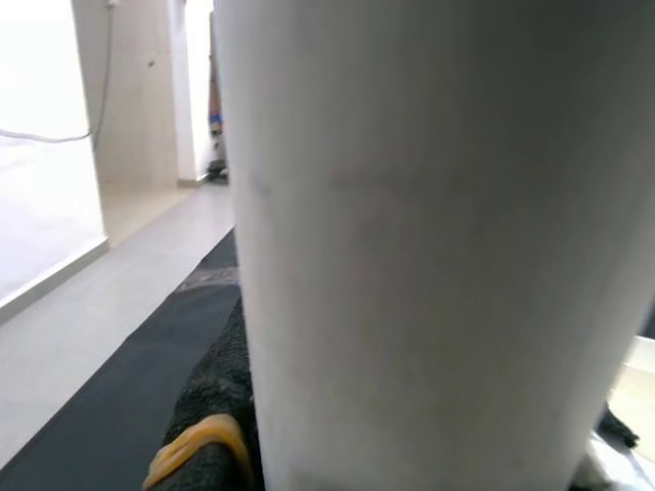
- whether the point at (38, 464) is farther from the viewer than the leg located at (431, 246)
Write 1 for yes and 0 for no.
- 1
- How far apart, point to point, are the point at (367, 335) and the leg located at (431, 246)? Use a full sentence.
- A straight line from the point at (367, 335) to the leg located at (431, 246) would be 14 mm long.
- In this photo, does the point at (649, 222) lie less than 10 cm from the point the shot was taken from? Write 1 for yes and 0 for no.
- 1
